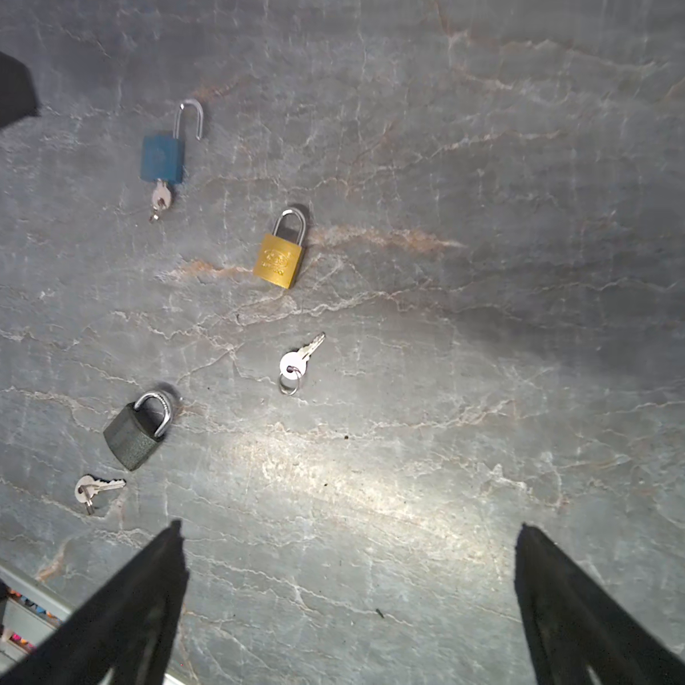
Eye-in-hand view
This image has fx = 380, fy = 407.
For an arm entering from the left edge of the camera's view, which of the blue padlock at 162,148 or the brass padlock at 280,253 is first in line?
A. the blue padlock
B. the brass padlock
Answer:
A.
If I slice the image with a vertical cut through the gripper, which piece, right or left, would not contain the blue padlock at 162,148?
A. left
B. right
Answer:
B.
